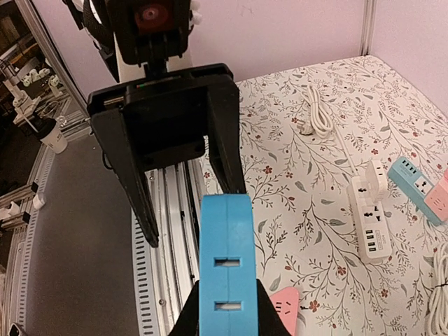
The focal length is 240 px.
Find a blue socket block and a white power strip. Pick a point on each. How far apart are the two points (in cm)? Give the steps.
Blue socket block: pixel (227, 283), depth ≈ 6.1 cm
White power strip: pixel (371, 224), depth ≈ 34.1 cm
Gap across the image ≈ 25.2 cm
Depth gap = 34.1 - 6.1 = 28.0 cm
Total distance = √(gap across the image² + depth gap²) = √(25.2² + 28.0²) = 37.7 cm
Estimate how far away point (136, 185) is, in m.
0.114
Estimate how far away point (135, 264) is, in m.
0.407
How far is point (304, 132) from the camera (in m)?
0.518
